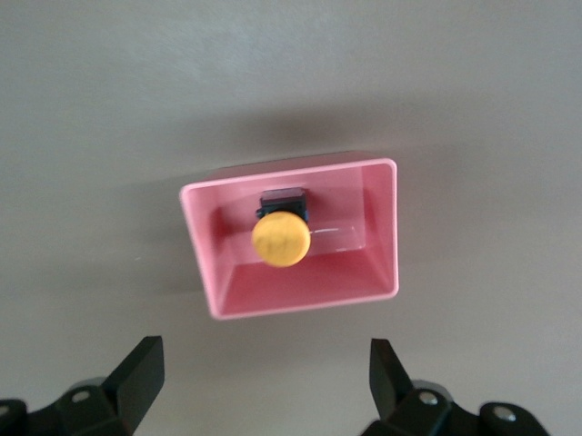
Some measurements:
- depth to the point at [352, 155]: 27.1 cm.
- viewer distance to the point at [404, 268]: 34.4 cm.
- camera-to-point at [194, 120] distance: 28.4 cm.
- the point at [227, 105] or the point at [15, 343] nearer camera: The point at [227, 105].
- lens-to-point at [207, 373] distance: 38.0 cm.
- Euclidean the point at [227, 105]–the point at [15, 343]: 32.4 cm.
